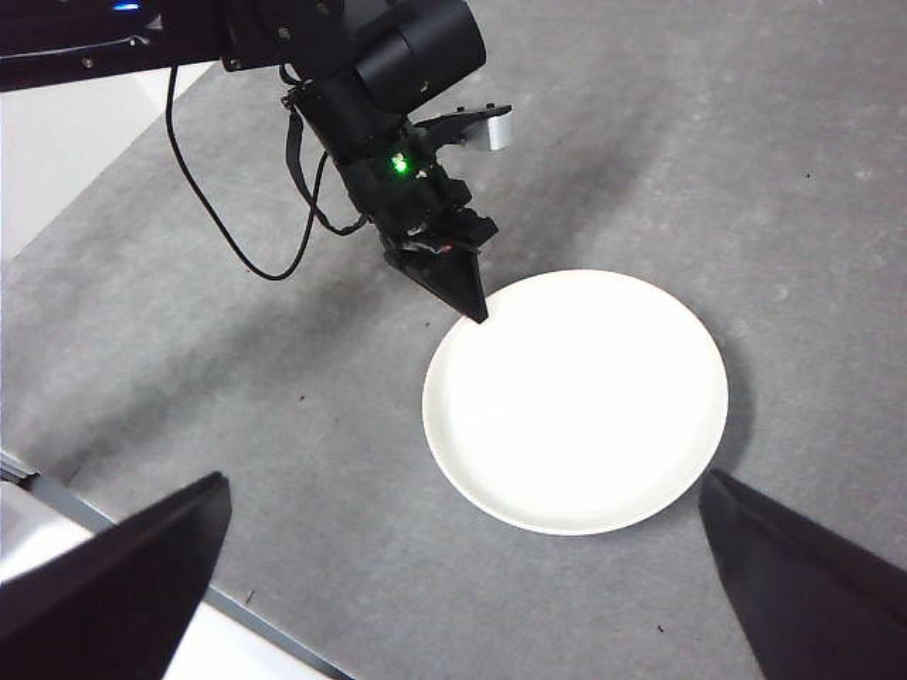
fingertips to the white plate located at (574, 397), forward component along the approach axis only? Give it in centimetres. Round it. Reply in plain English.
In the pointing direction, the distance still to close between the jaws and the white plate located at (574, 397) is 31 cm.
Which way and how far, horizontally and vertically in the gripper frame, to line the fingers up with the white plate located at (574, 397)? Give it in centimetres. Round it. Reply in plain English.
Aligning the claw with the white plate located at (574, 397) in the gripper frame takes 8 cm to the right and 14 cm down.
